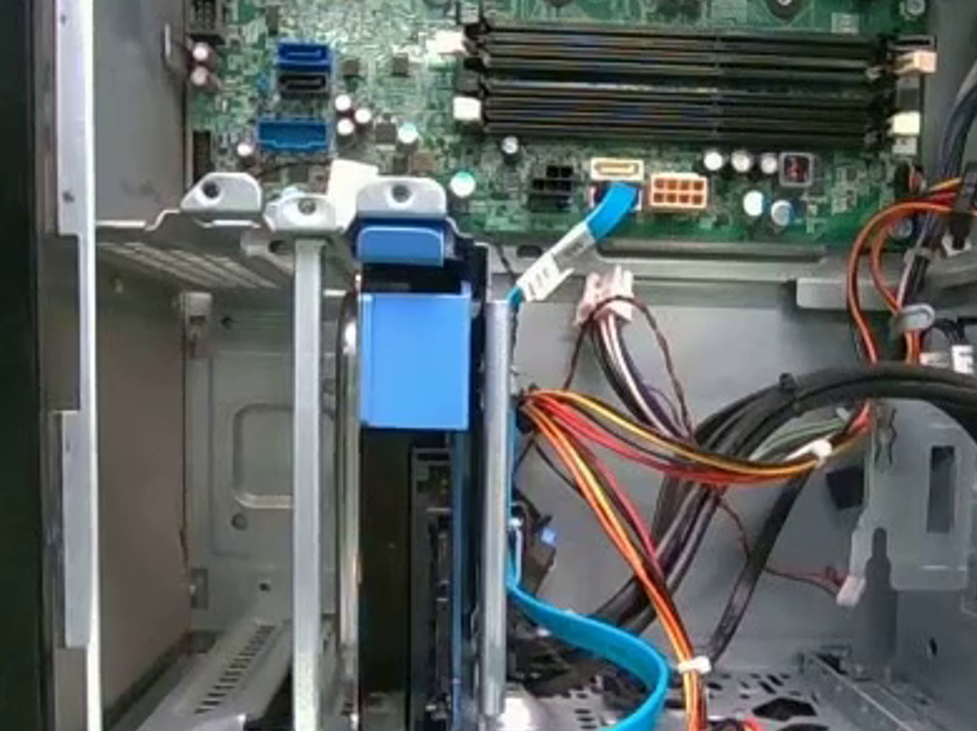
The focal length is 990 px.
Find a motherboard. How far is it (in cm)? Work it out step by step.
Location: (514, 28)
Endpoints: (186, 50), (920, 50)
Apparent size = 920 - 186 = 734 px
Actual size: about 23.9 cm
Distance = focal length * actual size / apparent size = 990 * 23.9 / 734 = 32.2 cm
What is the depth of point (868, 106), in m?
0.331
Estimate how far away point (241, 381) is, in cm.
35.2
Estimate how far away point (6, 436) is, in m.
0.178
